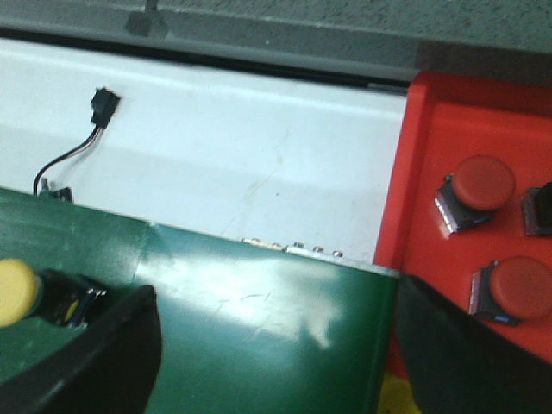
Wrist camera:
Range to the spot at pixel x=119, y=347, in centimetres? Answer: 8.7 centimetres.
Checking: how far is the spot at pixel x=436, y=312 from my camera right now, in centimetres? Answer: 9.0 centimetres.
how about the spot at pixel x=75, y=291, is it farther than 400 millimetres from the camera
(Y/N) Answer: N.
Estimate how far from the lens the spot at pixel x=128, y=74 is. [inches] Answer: 17.5 inches.
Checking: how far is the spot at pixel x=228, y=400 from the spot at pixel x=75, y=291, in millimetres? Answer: 129 millimetres.
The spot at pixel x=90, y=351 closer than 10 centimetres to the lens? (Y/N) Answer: Y.
